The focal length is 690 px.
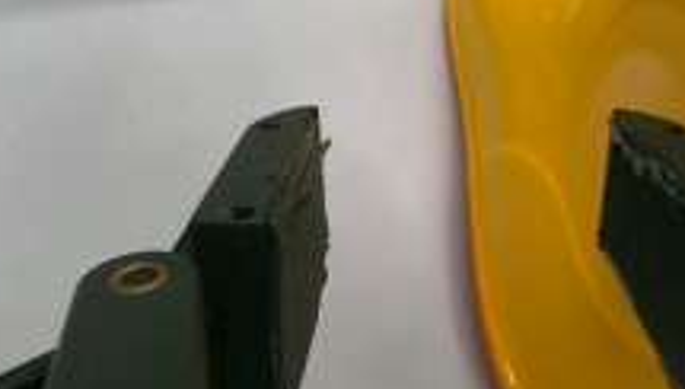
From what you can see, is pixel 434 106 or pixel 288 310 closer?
pixel 288 310

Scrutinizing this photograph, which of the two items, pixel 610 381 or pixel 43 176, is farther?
pixel 43 176

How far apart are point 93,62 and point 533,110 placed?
0.119 metres

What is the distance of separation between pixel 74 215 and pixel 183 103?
42 millimetres

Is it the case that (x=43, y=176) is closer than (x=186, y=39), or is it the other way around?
(x=43, y=176)

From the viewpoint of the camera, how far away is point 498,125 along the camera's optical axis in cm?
19.1

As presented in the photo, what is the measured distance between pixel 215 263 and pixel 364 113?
13.2 cm

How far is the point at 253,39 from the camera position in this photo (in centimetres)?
21.0

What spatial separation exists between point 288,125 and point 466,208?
0.349ft

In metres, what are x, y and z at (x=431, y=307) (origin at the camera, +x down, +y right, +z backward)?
(0.029, 0.024, -0.179)

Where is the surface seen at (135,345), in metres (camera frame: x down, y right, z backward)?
(0.014, -0.019, -0.067)

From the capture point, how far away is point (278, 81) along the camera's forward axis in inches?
8.06

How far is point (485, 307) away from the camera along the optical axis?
0.173 m

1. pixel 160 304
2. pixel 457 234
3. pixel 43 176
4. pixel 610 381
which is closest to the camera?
pixel 160 304

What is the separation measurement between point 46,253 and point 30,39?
0.063 meters

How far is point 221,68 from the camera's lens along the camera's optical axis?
0.661ft

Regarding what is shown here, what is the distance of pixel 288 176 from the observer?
0.295 feet

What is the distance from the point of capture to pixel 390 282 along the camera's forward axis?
0.591 feet

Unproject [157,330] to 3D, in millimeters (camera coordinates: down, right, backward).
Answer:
(13, -17, -69)

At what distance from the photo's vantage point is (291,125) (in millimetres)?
103

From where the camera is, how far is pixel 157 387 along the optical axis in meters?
0.062

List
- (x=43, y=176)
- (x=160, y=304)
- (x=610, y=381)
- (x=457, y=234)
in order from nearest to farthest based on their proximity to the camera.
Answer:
1. (x=160, y=304)
2. (x=610, y=381)
3. (x=43, y=176)
4. (x=457, y=234)

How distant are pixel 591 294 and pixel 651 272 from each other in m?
0.064
